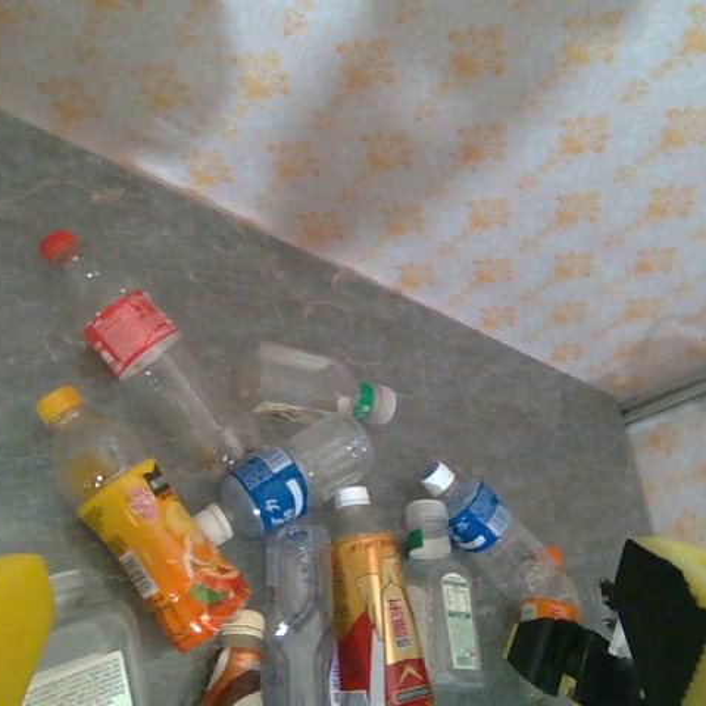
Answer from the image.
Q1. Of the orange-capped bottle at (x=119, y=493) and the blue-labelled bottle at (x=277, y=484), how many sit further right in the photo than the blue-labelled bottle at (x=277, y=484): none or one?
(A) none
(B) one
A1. (A) none

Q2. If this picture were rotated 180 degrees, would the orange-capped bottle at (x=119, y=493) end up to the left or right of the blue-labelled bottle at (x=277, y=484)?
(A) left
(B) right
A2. (B) right

